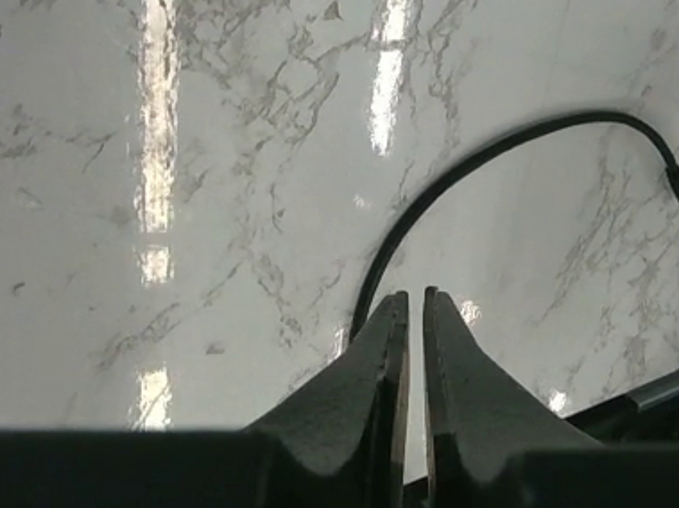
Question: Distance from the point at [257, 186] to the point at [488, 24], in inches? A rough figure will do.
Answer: 5 inches

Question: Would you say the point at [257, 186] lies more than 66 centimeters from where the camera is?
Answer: no

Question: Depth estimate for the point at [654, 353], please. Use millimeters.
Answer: 546 millimeters

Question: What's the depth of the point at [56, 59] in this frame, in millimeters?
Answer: 230 millimeters

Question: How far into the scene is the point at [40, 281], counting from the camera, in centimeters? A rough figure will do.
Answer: 26 centimeters

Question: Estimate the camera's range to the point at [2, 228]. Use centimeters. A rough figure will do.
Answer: 25 centimeters

